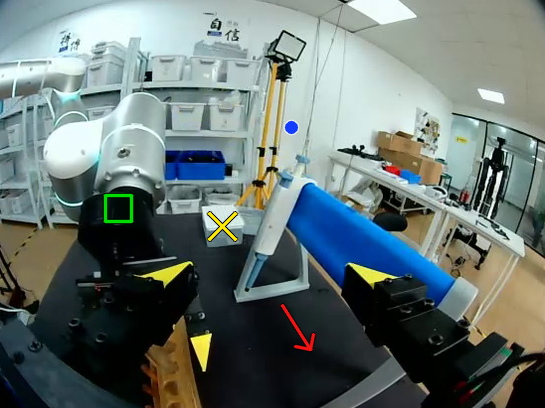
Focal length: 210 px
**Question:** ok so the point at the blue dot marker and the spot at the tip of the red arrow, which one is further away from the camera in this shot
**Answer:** the point at the blue dot marker

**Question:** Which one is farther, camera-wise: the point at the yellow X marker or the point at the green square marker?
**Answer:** the point at the yellow X marker

